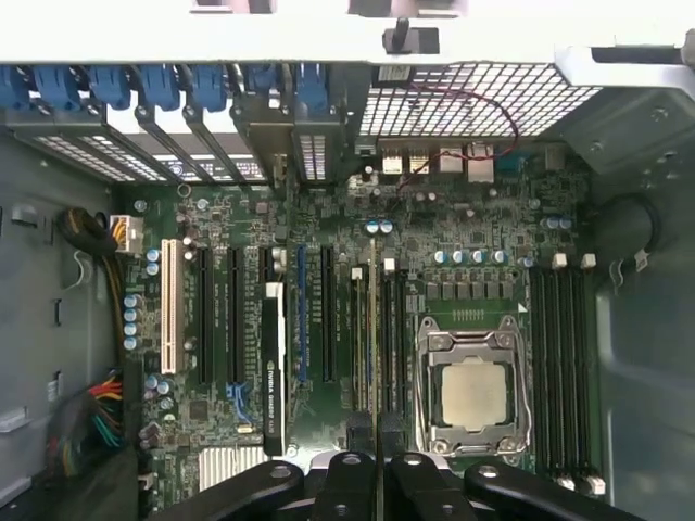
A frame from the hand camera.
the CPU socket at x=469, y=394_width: 7.4 centimetres
